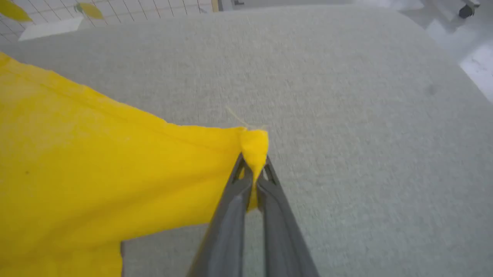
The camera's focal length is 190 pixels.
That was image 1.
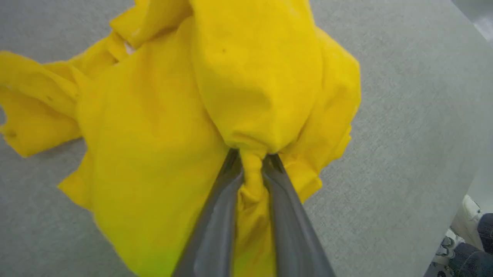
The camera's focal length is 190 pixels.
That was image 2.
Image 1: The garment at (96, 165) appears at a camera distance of 14.4 cm.
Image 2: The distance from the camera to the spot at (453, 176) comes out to 20.7 cm.
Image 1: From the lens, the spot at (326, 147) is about 15.1 cm away.
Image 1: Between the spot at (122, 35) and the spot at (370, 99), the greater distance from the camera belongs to the spot at (122, 35).
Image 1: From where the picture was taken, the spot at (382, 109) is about 17.5 cm away.
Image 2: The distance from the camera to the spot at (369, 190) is 17.0 cm.
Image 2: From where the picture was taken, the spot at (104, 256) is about 11.2 cm away.
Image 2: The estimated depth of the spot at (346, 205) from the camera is 16.0 cm.
